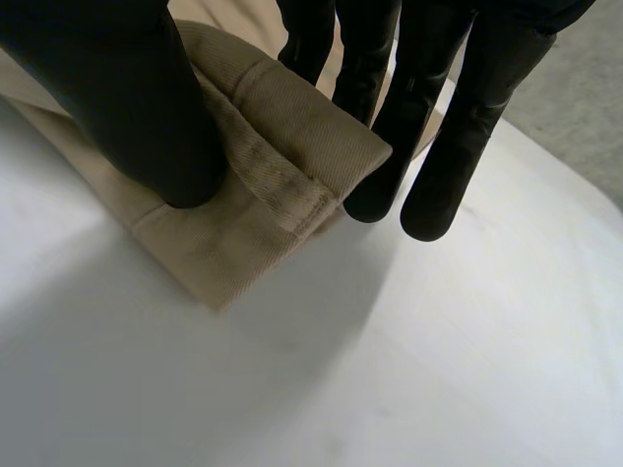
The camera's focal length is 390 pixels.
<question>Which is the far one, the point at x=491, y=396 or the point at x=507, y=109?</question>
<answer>The point at x=507, y=109.</answer>
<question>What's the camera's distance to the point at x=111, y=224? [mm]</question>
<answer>122 mm.</answer>
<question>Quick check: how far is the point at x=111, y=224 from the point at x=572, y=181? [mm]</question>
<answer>577 mm.</answer>
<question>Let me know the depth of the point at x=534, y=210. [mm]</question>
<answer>349 mm.</answer>
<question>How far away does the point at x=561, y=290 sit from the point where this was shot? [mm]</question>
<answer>264 mm.</answer>
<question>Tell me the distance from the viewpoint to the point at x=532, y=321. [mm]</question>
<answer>220 mm.</answer>
